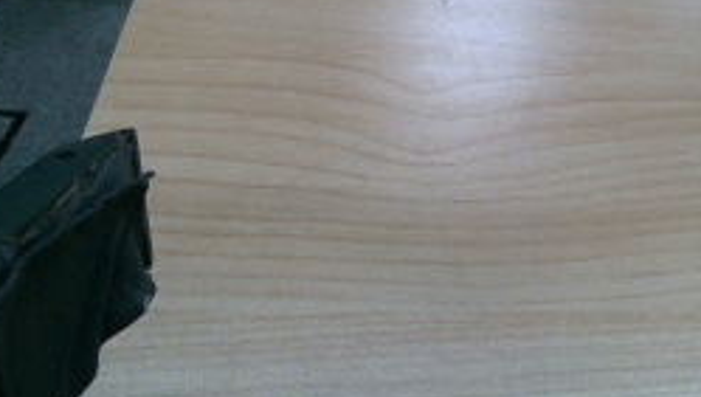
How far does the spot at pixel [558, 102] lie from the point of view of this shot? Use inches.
7
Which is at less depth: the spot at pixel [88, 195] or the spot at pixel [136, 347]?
spot at pixel [88, 195]
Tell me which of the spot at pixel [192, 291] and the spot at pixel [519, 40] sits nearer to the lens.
spot at pixel [192, 291]
